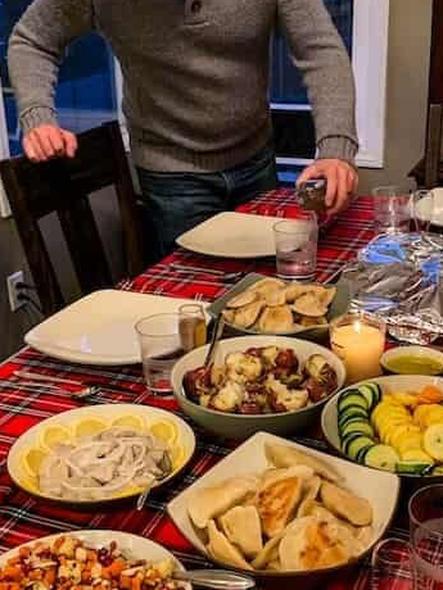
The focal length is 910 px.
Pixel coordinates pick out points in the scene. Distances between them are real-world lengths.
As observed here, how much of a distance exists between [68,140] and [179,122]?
0.46 m

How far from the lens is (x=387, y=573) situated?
35.6 inches

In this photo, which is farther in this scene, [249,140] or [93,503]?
[249,140]

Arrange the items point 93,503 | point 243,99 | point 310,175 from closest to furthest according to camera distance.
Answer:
point 93,503 < point 310,175 < point 243,99

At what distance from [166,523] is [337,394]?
30cm

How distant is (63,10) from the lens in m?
2.23

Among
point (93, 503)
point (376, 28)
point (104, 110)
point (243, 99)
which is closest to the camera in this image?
point (93, 503)

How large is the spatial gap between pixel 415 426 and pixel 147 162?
1.45 meters

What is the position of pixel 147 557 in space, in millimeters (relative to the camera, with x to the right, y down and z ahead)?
(-78, 276, 953)

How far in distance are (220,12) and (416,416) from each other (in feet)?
4.49

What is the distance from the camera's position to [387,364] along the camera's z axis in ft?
4.42

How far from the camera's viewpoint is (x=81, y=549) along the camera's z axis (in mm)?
955

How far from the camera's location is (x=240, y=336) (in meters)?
1.43

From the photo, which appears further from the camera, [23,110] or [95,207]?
[95,207]

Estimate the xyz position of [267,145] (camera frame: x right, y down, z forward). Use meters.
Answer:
(0.13, -0.41, 2.48)

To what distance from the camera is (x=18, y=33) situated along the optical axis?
222 centimetres

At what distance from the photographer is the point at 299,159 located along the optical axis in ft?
11.5

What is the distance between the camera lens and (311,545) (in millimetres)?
915

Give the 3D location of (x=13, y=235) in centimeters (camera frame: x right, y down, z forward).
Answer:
(-65, -19, 290)

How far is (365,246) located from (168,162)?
2.27ft

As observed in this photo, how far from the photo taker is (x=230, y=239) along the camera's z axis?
6.38 feet

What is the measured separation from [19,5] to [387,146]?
51.9 inches

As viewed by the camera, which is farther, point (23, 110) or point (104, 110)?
point (104, 110)
